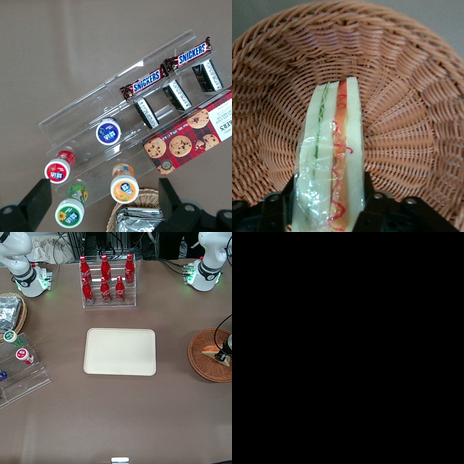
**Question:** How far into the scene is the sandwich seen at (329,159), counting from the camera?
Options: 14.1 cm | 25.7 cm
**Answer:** 14.1 cm

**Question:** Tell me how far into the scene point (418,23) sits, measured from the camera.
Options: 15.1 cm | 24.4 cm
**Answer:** 15.1 cm

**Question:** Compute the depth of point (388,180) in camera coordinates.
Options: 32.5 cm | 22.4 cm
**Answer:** 22.4 cm

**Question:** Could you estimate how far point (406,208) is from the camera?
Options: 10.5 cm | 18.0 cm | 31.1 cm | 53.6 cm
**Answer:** 10.5 cm

